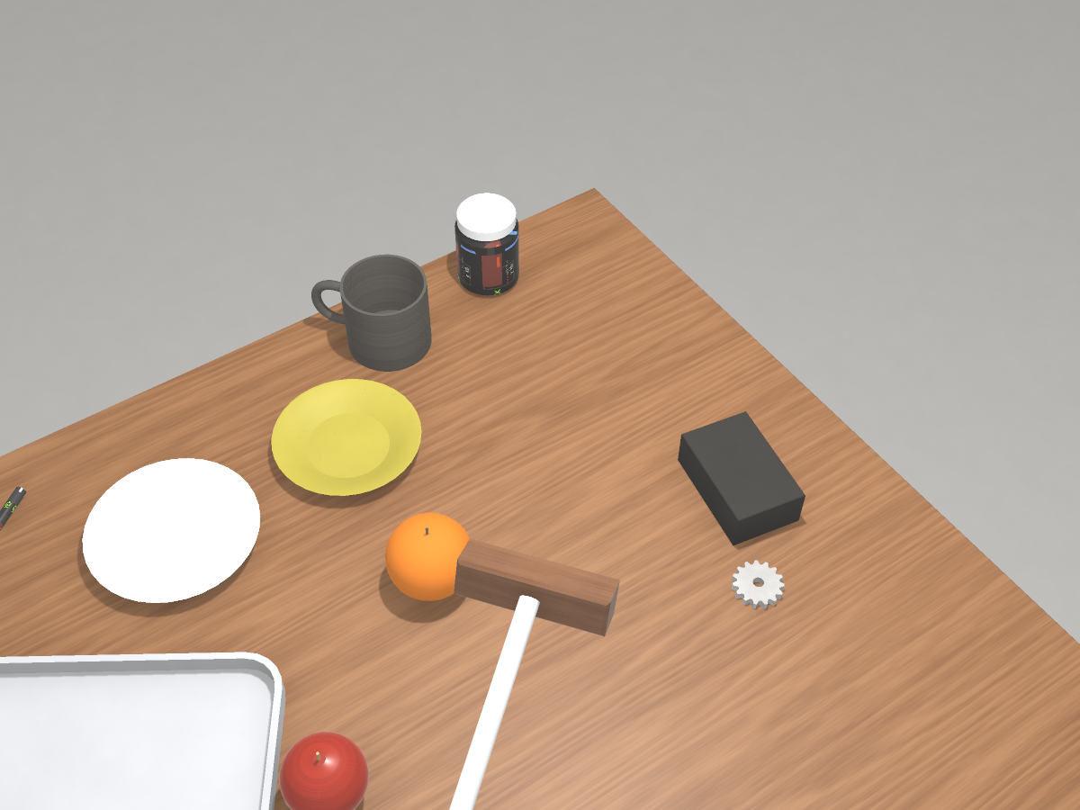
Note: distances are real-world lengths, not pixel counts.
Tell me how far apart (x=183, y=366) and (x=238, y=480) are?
1438 mm

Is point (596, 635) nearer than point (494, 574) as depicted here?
No

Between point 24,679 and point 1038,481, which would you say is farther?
point 1038,481

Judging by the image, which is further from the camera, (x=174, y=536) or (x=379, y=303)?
(x=379, y=303)

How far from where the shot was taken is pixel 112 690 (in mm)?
1102

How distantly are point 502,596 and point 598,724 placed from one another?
38.9 cm

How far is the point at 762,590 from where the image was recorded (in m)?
1.163

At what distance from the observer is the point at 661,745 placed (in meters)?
1.076

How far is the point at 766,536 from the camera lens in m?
1.209

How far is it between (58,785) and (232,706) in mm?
146

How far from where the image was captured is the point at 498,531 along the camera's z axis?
47.69 inches

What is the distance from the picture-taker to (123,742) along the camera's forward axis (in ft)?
3.515

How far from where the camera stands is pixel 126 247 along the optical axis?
2808 millimetres

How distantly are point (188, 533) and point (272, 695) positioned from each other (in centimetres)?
19.0

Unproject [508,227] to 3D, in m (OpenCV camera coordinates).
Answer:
(-0.032, -0.182, 1.342)

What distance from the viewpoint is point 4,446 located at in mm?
2460

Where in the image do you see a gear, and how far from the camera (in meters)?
(754, 592), 1.162 meters

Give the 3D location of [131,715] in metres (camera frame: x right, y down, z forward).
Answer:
(-0.338, 0.258, 1.087)

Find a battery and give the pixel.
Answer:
(11, 505)
